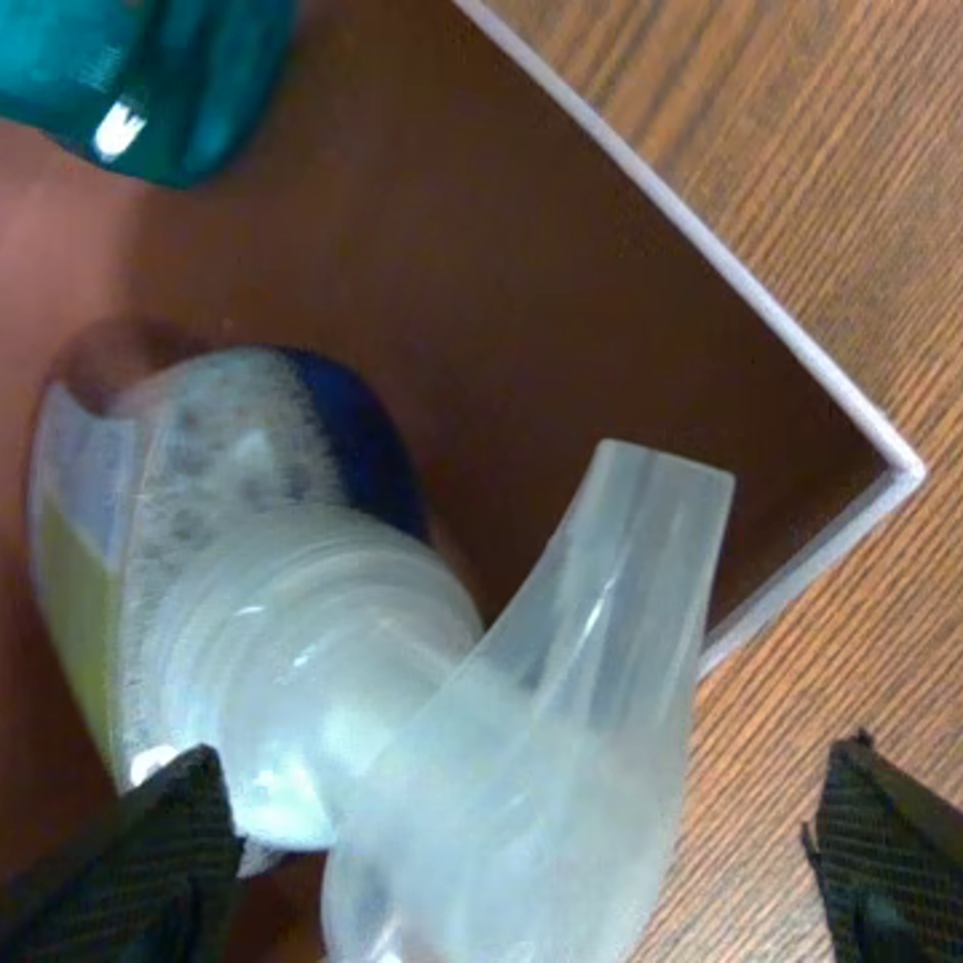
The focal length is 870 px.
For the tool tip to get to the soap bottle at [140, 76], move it 7.6 cm to the left, 6.9 cm up and 11.6 cm forward.
